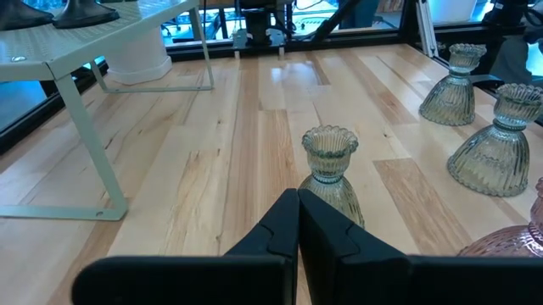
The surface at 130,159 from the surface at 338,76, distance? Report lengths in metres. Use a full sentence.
The 3D distance between the surface at 130,159 and the surface at 338,76 comes to 0.396 metres.
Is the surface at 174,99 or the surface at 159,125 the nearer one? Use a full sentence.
Of the surface at 174,99 and the surface at 159,125, the lower depth value goes to the surface at 159,125.
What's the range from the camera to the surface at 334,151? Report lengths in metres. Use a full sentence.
The photo places the surface at 334,151 at a depth of 0.200 metres.
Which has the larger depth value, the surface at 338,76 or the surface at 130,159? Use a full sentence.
As for the surface at 338,76 and the surface at 130,159, the farther away is the surface at 338,76.
